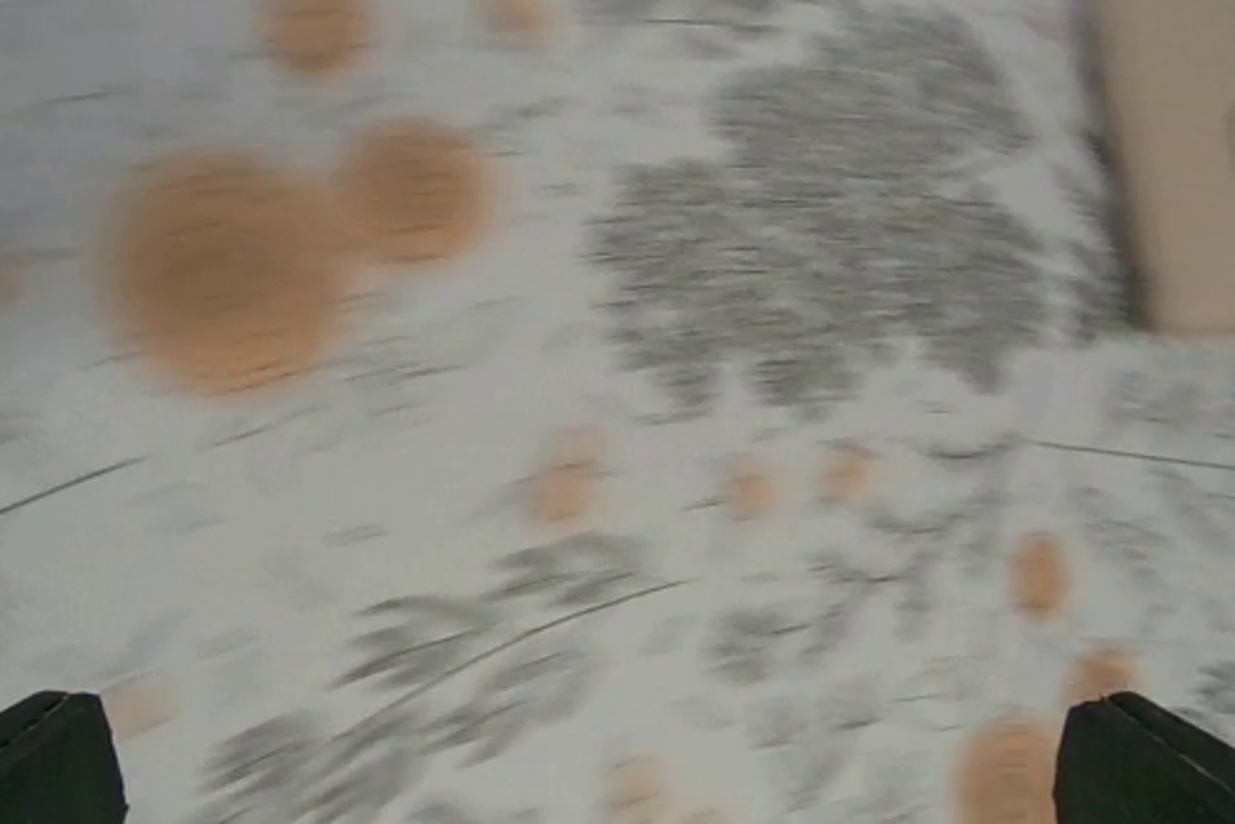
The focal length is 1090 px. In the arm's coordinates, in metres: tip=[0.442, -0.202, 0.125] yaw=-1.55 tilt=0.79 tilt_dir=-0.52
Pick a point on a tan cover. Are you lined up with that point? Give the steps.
Tan cover: pixel (1211, 144)
Spot straight below the gripper: (304, 675)
Offset right in the image ≈ 0.254 m
Offset up in the image ≈ 0.141 m
Image right, in the arm's axes = (cos(yaw), sin(yaw)) = (cos(-1.55), sin(-1.55)) = (0.021, -1.000)
Image up, in the arm's axes = (-sin(yaw), cos(yaw)) = (1.000, 0.021)
Move = offset right * image right + offset up * image up = 0.254 * (0.021, -1.000) + 0.141 * (1.000, 0.021) = (0.146, -0.251) m
New position = tip + move = (0.442, -0.202) + (0.146, -0.251) = (0.588, -0.453) m
Distance to move = sqrt(0.146^2 + (-0.251)^2) = 0.290 m
Lined up (within 0.02 m)? 0.290 >= 0.02, so no
